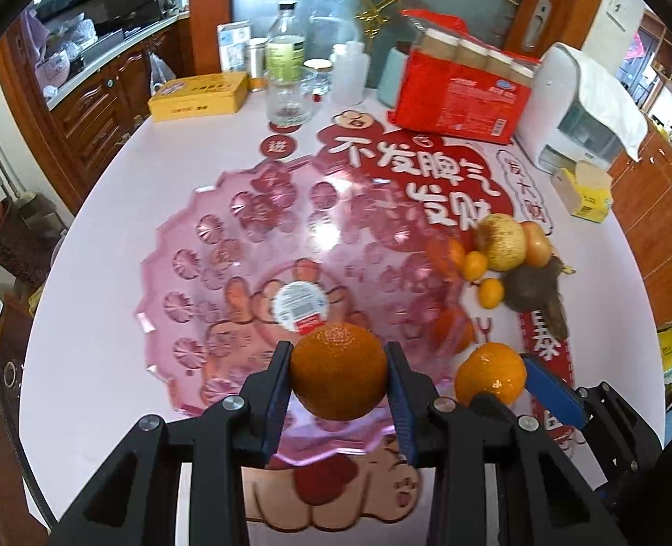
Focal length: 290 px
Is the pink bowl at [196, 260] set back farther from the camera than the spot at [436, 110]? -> no
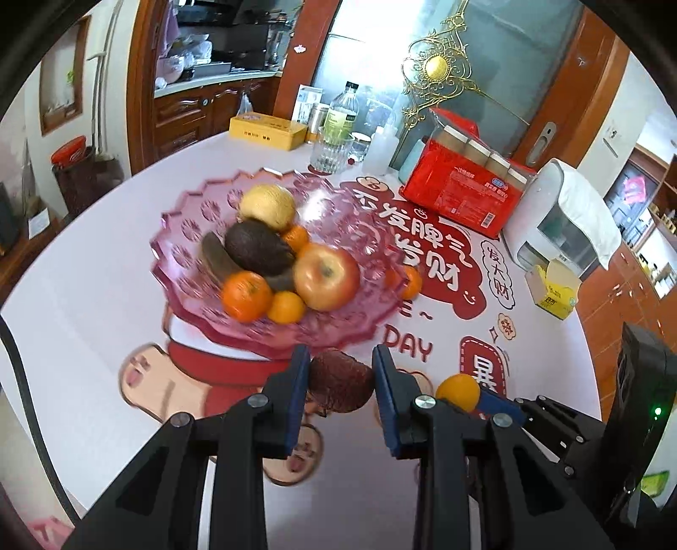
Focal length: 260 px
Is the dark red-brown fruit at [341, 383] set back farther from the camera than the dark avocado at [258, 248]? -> no
